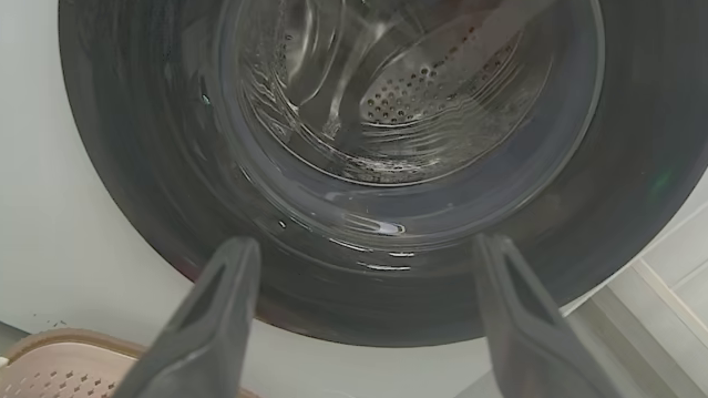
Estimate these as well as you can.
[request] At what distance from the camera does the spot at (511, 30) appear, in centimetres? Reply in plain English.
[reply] From the viewpoint of this photo, the spot at (511, 30) is 43.6 centimetres away.
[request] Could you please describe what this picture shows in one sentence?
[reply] A gripper with two grey fingers is in front of a white front-loading washing machine with a dark-rimmed round door, and part of a pinkish basket with holes is visible at the lower left.
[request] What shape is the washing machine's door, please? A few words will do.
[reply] Round, like a circle
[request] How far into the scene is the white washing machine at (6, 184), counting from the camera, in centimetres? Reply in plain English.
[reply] The distance between the camera and the white washing machine at (6, 184) comes out to 49.1 centimetres.
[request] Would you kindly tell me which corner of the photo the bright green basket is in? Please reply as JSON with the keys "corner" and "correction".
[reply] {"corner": "bottom left", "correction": "The basket is a pale pinkish beige, not bright green."}
